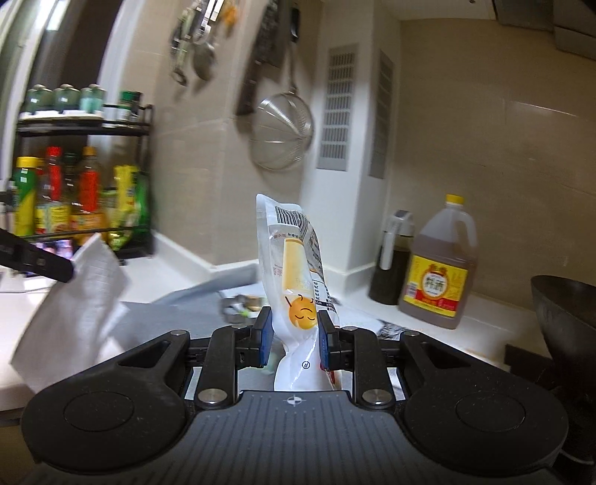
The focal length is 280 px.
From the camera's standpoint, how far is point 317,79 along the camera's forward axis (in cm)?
57.6

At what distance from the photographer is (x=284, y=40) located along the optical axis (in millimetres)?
463

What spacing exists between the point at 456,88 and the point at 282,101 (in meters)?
0.410

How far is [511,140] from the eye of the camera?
17.10 inches

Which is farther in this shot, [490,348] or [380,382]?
[490,348]

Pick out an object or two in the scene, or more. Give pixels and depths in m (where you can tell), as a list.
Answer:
- big yellow-capped jug [440, 268]: 0.481 m
- dark sauce dispenser [390, 257]: 0.544 m
- snack wrapper [294, 276]: 0.152 m
- black wok [566, 316]
- bench [175, 274]: 0.603 m

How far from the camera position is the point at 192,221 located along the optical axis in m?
0.558

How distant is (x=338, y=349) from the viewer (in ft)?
0.307

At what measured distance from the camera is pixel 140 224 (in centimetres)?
64.7

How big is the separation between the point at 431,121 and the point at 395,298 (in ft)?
1.378

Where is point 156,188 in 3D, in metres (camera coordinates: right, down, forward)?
(-0.381, -0.165, 0.684)

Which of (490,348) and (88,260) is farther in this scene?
(490,348)

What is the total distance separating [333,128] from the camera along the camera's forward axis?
1.868 ft

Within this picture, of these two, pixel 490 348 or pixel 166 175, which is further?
pixel 166 175

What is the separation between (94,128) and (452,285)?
0.922m

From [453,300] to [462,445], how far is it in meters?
0.512

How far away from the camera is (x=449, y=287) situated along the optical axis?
18.51 inches

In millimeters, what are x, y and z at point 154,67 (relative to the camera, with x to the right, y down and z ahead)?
(-473, -604, 702)
